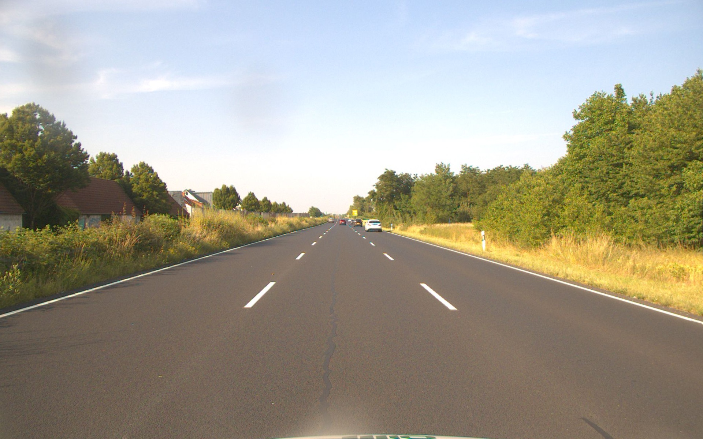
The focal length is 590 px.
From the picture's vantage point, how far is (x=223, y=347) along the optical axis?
702cm

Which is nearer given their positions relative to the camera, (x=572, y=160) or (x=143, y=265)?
(x=143, y=265)

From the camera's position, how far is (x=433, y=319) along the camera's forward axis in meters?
9.01

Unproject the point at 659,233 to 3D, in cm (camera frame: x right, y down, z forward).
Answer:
(1545, 87, 3020)

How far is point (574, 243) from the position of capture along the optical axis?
26.8 meters

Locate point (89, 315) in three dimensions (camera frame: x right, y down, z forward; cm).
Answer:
(-416, 147, 917)

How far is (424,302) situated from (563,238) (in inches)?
834

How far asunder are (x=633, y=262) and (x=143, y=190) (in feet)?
215

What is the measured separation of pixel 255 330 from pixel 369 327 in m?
1.59

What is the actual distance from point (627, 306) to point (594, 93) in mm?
35750

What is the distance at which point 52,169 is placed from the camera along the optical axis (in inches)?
1831

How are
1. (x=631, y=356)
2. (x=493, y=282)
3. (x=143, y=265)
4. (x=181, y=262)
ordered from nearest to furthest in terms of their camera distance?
1. (x=631, y=356)
2. (x=493, y=282)
3. (x=143, y=265)
4. (x=181, y=262)

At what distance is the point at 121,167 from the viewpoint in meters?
77.1

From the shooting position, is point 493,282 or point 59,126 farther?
point 59,126

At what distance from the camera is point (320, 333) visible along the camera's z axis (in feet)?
26.0

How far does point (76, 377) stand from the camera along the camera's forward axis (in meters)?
5.68

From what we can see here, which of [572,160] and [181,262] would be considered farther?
[572,160]

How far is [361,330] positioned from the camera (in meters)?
8.16

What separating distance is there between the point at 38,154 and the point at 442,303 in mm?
44753

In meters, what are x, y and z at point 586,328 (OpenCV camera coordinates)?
(3.28, 1.54, 8.46)

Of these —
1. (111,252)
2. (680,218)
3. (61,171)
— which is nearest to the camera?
(111,252)

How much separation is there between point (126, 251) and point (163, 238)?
3599mm

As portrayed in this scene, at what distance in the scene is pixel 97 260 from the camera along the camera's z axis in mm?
14509
